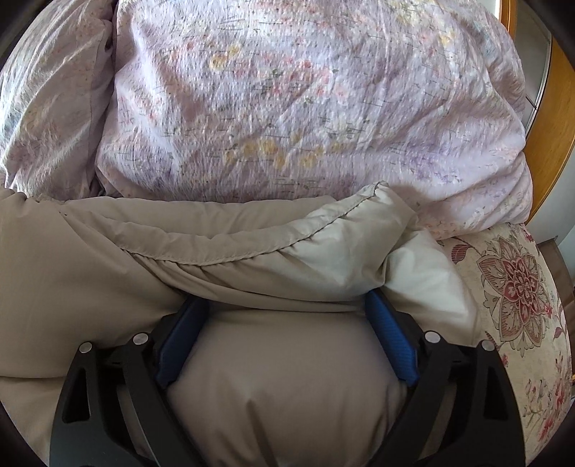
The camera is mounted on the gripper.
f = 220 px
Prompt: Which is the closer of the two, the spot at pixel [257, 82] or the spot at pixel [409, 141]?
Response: The spot at pixel [257, 82], I think.

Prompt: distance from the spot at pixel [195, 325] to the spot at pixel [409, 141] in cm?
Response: I get 17 centimetres.

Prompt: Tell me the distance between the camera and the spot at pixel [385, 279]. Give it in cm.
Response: 11 centimetres.

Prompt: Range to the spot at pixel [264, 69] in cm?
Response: Close to 10 centimetres.

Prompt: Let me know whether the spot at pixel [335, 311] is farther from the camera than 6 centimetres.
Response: Yes.

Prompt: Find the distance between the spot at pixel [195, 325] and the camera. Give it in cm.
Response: Depth: 9 centimetres.

